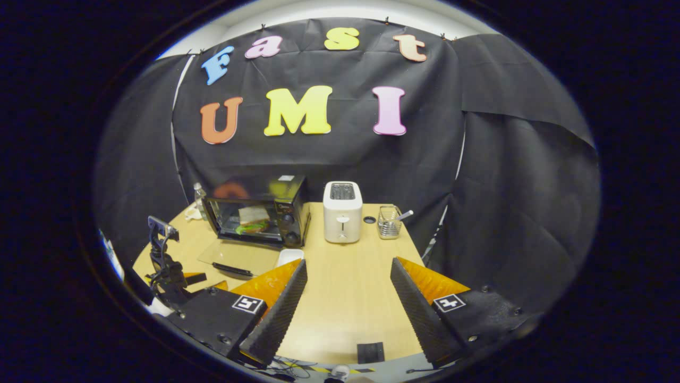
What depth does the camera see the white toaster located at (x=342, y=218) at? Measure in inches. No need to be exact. 19 inches
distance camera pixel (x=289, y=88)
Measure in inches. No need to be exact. 27 inches
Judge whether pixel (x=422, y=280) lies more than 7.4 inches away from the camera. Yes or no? no
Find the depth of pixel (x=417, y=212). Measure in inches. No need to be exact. 35 inches
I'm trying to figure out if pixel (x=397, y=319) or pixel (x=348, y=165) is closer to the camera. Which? pixel (x=397, y=319)
